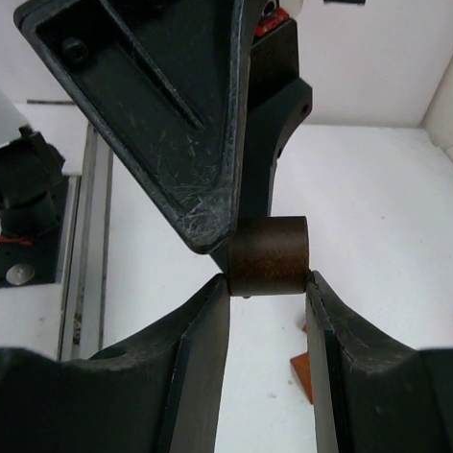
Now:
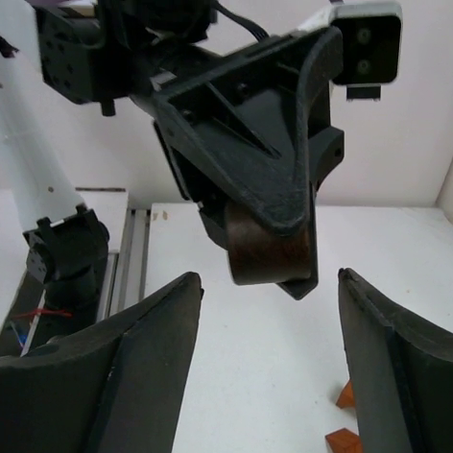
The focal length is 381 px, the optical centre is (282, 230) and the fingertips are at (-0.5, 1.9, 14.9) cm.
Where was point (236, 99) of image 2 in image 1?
[148, 13]
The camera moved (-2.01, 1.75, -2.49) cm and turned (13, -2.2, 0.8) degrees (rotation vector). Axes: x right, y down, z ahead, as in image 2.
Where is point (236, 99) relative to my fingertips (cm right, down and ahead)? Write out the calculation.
Match in image 1: (148, 13)
Lens distortion: small
Corrected for the turn = (148, 13) rotated by (-13, 2.2, -0.8) degrees = (174, 119)
Shift in x = 174 - 236 = -62 px
Pixels from centre = 174 - 282 = -108 px
Depth = (focal length * move right - pixels from centre * move ahead) / shift = (381 * (-2.01) - (-108) * (-2.49)) / (-62) = (-765.81 - 268.92) / (-62) = -1034.73 / (-62) = 16.7 cm
Right of the camera = (x - centre x) * depth / focal length = (236 - 282) * 16.7 / 381 = -2.0 cm
Down from the camera = (y - centre y) * depth / focal length = (99 - 230) * 16.7 / 381 = -5.7 cm
From the fingertips = (right, down, depth) - fingertips = (-2.0, -5.7, 16.7) - (-0.5, 1.9, 14.9) = (-1.5, -7.6, 1.8) cm
Between the fingers? no
